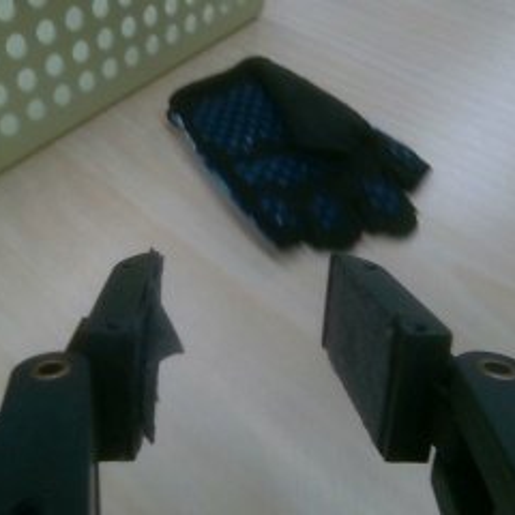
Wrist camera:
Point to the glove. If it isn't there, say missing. 299,151
